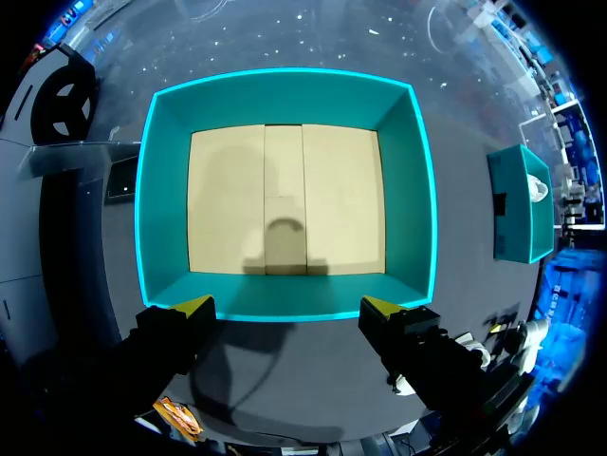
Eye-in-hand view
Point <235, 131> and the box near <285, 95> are 0.125 m apart.
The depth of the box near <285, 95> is 0.246 m.
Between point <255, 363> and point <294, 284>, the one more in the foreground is point <294, 284>.
